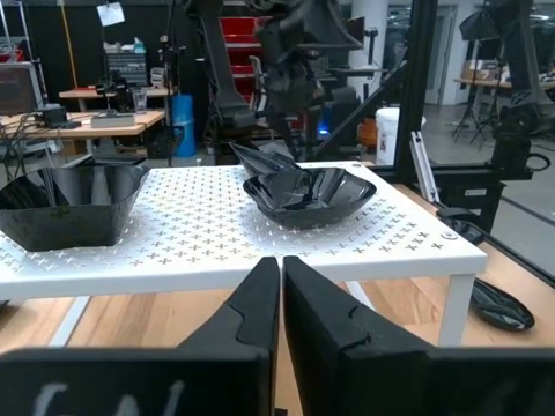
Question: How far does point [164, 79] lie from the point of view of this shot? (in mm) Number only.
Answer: 4693

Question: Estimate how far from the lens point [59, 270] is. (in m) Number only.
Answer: 0.196

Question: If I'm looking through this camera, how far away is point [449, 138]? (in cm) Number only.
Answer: 404.4

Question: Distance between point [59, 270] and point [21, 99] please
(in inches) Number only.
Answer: 122.8

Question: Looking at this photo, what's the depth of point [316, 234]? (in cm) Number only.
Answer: 24.6

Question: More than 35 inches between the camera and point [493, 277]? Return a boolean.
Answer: false

